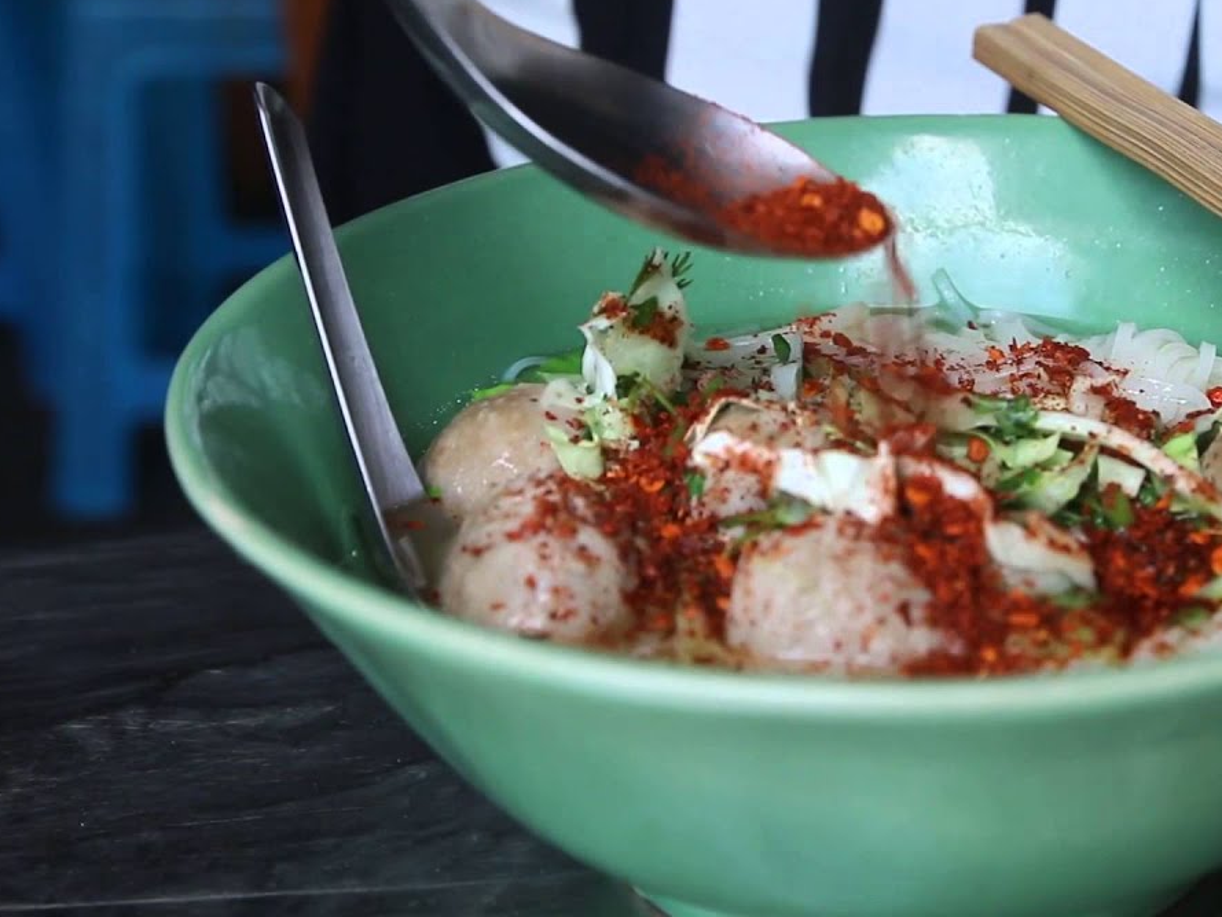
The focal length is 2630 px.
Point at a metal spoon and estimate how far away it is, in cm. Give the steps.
Pixel: (351, 358)
Edges: (259, 83), (425, 586)
Apparent size = √((425 − 259)² + (586 − 83)²) = 530 px
Physical size ≈ 8.1 cm
Depth = focal length × physical size / apparent size = 2630 × 8.1 / 530 = 40.2 cm
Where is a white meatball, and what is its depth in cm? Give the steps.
Pixel: (829, 602)
Edges: (733, 586), (954, 642)
Apparent size = √((954 − 733)² + (642 − 586)²) = 228 px
Physical size ≈ 3.1 cm
Depth = focal length × physical size / apparent size = 2630 × 3.1 / 228 = 35.8 cm
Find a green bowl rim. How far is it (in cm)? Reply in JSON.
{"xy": [840, 696], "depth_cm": 29.7}
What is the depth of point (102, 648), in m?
0.449
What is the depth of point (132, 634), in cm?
45.3
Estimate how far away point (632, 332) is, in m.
0.427
